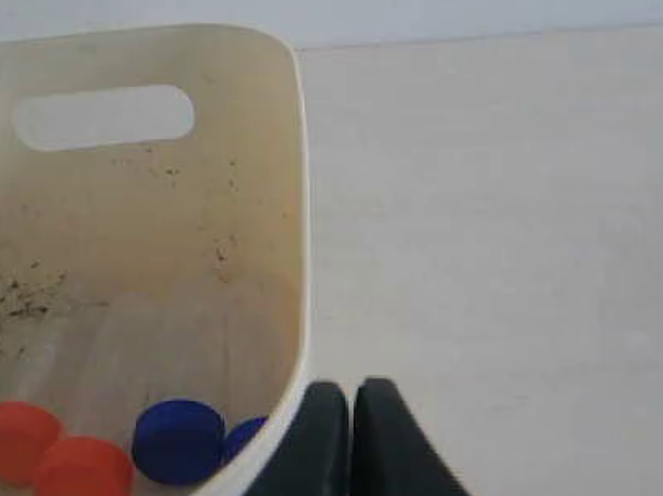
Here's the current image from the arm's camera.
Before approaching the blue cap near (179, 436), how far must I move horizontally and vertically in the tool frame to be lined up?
left: 63 millimeters / down: 106 millimeters

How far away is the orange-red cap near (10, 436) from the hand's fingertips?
~232 millimeters

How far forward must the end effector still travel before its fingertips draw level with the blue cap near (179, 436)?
~152 millimeters

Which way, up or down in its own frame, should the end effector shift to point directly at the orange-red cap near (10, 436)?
down

